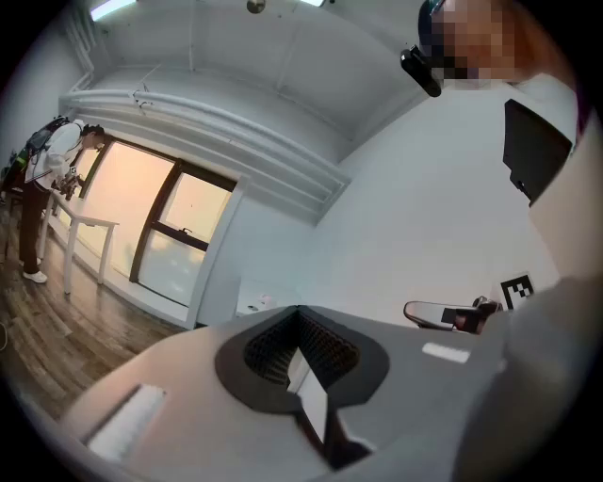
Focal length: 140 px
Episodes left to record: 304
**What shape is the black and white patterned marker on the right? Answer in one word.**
Square

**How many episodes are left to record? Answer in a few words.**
304 episodes

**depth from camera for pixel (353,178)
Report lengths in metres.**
1.33 meters

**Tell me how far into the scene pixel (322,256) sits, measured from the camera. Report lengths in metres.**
1.31 meters

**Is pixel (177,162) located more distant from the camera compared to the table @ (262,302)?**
yes

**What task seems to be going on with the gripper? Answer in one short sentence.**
The gripper seems to be holding a thin, pale object between its jaws.

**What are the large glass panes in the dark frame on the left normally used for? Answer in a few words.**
Letting in daylight

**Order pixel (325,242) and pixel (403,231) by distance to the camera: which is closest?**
pixel (403,231)

